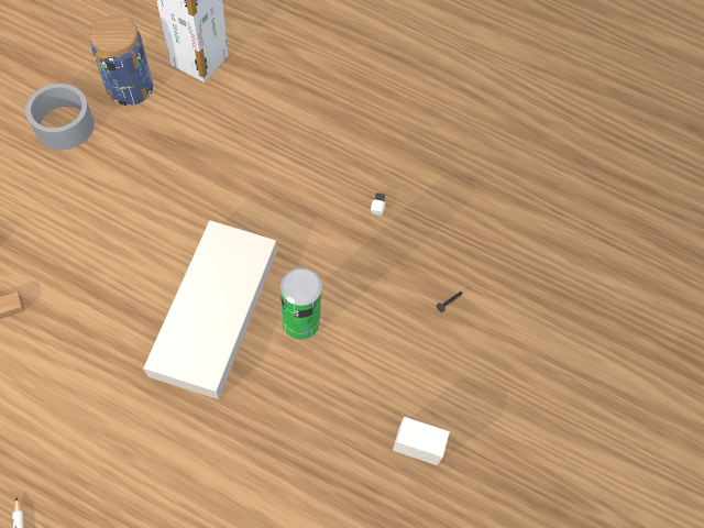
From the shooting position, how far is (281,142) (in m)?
1.267

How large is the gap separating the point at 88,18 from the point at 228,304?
60.8 centimetres

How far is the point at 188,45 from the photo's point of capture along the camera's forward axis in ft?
4.074

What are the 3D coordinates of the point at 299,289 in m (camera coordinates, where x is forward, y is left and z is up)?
(1.012, 0.067, -0.033)

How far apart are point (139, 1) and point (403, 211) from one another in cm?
60.5

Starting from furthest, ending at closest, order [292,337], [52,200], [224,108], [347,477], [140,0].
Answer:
[140,0]
[224,108]
[52,200]
[292,337]
[347,477]

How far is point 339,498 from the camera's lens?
40.64 inches

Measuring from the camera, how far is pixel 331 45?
1.360 metres

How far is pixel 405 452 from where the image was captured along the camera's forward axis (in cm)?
105.1

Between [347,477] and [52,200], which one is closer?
[347,477]

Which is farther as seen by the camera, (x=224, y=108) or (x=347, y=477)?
(x=224, y=108)

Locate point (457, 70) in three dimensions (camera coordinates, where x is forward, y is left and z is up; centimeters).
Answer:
(135.2, -18.0, 33.0)

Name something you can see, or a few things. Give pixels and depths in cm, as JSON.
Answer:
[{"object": "box", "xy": [211, 310], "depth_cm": 109.4}, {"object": "jar", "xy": [121, 59], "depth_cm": 117.8}, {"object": "can", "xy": [300, 303], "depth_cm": 100.6}]

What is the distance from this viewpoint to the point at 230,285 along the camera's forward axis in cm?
111.2

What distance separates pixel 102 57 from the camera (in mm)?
1176

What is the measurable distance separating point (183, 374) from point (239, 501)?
0.180 meters

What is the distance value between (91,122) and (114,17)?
168 millimetres

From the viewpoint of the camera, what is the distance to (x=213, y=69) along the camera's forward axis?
131.5 cm
